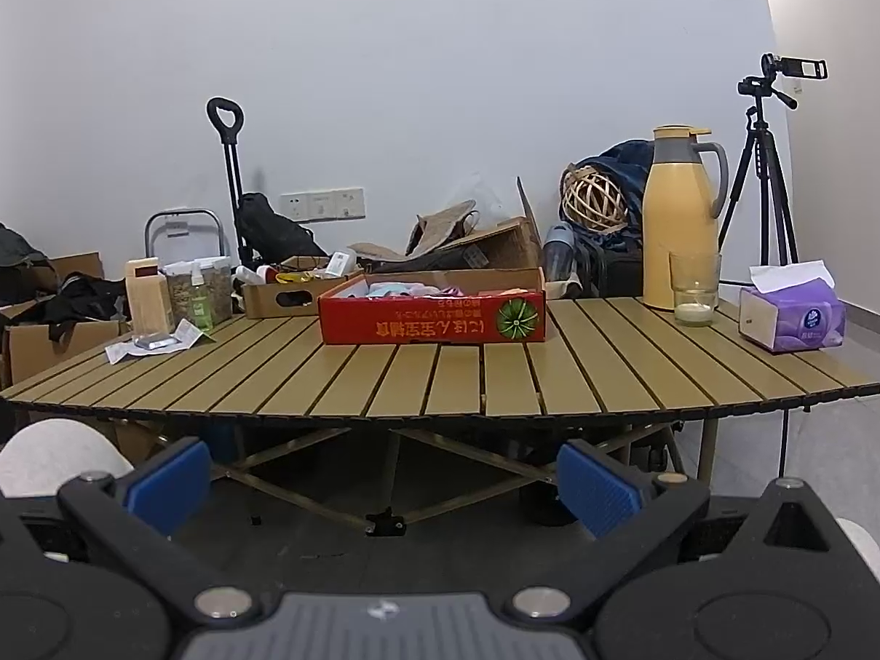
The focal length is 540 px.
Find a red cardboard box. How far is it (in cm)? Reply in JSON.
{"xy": [349, 318], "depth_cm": 77.0}
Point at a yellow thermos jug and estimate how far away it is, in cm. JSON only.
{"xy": [680, 213], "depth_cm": 75.8}
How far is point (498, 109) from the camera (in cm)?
142.9
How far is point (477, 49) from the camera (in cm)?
140.2
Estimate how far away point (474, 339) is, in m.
0.731
